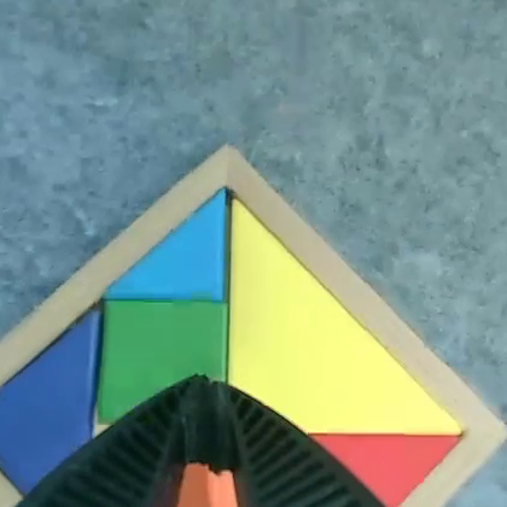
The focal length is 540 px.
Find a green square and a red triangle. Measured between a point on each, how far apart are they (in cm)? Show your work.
Green square: pixel (156, 343), depth ≈ 15.4 cm
Red triangle: pixel (392, 464), depth ≈ 15.5 cm
Difference in the image plane ≈ 7.6 cm
Depth difference = 15.5 − 15.4 = 0.1 cm
Straight-line distance = √(difference in the image plane² + depth difference²) = √(7.6² + 0.1²) = 7.6 cm
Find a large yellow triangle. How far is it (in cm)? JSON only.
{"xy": [301, 355], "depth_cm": 15.8}
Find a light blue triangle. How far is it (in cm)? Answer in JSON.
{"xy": [184, 268], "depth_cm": 15.8}
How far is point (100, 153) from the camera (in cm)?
16.9
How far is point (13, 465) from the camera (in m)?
0.148
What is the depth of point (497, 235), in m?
0.176
